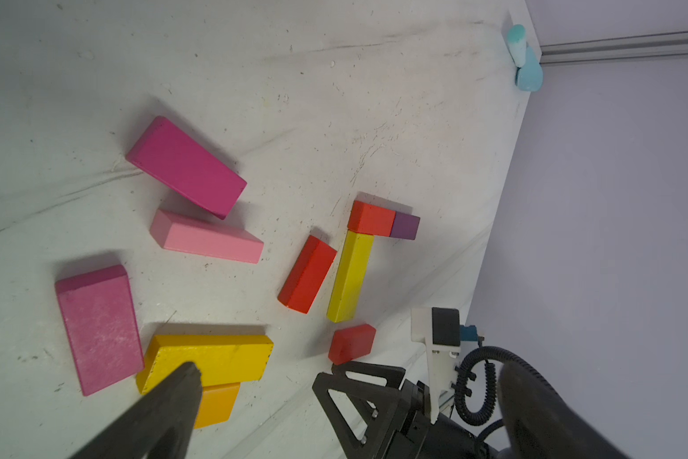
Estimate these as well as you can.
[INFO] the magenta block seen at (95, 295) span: 61 mm
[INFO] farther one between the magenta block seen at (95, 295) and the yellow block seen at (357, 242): the yellow block
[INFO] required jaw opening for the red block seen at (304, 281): 31 mm
